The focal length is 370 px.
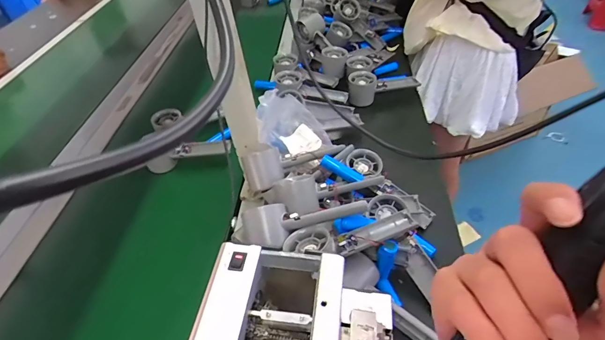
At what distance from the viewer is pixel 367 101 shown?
80.3 cm

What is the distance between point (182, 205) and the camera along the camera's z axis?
736mm

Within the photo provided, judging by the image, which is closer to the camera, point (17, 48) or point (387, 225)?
point (387, 225)

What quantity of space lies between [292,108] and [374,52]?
1.227 ft

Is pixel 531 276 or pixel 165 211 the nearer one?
pixel 531 276

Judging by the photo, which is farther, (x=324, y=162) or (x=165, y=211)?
(x=165, y=211)

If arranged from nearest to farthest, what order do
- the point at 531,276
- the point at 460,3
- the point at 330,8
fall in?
the point at 531,276, the point at 460,3, the point at 330,8

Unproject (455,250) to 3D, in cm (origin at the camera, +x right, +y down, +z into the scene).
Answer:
(22.5, 11.8, 53.9)

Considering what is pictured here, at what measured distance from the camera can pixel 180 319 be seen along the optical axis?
0.78 m

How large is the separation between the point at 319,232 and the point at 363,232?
0.05 metres

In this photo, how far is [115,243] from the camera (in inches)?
28.08

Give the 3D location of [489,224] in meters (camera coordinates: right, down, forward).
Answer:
(0.755, 0.219, 1.487)

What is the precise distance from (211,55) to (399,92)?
472 millimetres

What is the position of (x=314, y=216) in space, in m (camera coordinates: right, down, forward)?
(0.014, 0.056, 0.445)

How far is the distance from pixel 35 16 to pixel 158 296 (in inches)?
45.08

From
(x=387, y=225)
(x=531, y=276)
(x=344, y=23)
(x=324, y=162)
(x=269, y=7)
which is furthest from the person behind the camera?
(x=269, y=7)

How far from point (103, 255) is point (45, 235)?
0.11 metres

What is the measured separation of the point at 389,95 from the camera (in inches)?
31.53

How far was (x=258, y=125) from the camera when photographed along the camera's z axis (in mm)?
556

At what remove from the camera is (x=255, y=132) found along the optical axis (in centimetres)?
56.0

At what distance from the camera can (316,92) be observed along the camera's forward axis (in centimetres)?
78.3

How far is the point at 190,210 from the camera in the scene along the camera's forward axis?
743mm

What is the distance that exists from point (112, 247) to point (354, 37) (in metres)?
0.74
